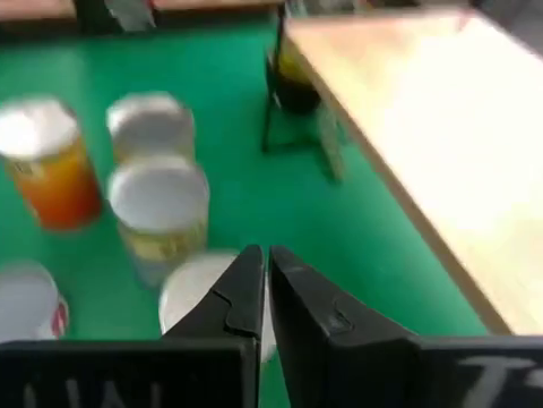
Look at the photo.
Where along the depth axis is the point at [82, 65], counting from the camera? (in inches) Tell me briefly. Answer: The point at [82, 65] has a depth from the camera of 19.4 inches.
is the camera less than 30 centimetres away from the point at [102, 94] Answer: No
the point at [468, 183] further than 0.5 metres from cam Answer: No
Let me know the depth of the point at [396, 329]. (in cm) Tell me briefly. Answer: The range from the camera to the point at [396, 329] is 6.2 centimetres.
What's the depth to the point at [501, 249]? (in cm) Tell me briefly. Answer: The point at [501, 249] lies at roughly 19.5 centimetres from the camera.
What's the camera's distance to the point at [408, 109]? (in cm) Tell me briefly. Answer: In this image, the depth of the point at [408, 109] is roughly 26.1 centimetres.
